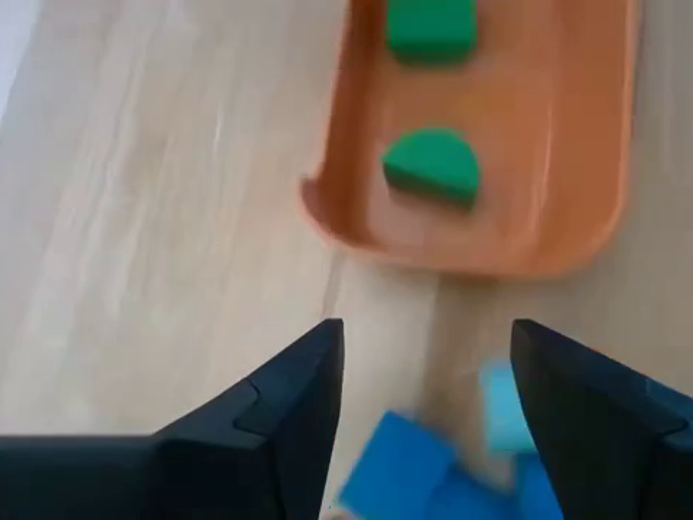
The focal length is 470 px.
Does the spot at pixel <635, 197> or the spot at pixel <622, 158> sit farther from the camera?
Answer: That's the spot at pixel <635, 197>.
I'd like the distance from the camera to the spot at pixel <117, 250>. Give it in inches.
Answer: Close to 8.9 in.
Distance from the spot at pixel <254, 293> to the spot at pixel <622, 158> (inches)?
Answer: 6.1 in or so.
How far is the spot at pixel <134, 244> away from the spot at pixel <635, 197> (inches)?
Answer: Around 9.0 in, point to point.
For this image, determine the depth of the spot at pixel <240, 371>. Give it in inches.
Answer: Roughly 8.1 in from the viewpoint.
